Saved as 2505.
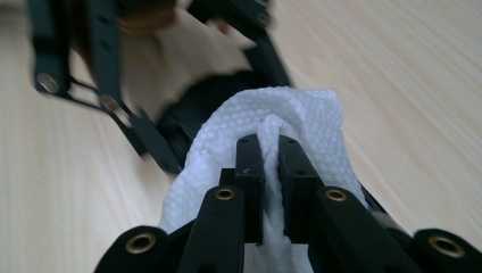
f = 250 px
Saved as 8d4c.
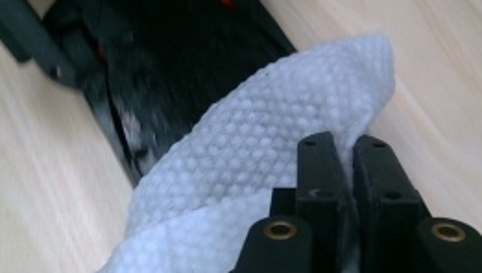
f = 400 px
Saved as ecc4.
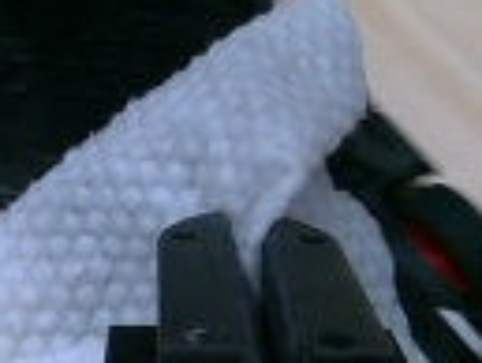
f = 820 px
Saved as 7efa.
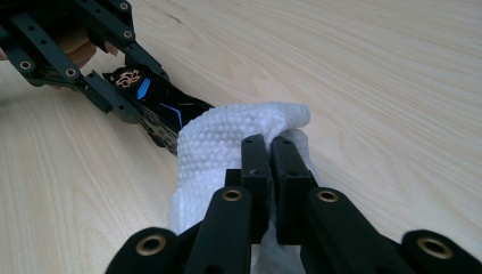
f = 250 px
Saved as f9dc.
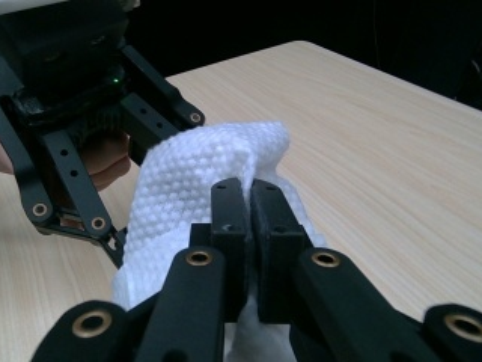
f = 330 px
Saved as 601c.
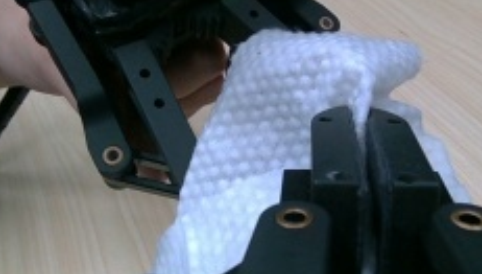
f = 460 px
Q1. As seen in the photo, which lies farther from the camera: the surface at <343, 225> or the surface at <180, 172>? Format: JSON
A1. {"value": "surface at <180, 172>"}

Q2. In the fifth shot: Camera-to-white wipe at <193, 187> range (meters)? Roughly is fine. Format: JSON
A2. {"value_m": 0.10}

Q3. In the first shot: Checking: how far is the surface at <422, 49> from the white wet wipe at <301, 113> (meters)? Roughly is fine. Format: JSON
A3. {"value_m": 0.19}

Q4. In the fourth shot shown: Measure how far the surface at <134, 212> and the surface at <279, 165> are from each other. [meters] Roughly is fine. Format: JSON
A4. {"value_m": 0.13}

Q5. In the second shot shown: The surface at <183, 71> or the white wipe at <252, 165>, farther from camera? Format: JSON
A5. {"value": "surface at <183, 71>"}

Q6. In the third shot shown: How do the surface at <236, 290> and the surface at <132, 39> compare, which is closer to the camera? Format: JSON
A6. {"value": "surface at <236, 290>"}

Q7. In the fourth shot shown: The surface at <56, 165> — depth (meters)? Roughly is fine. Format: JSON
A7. {"value_m": 0.21}

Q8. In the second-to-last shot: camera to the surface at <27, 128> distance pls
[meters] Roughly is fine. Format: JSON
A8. {"value_m": 0.13}

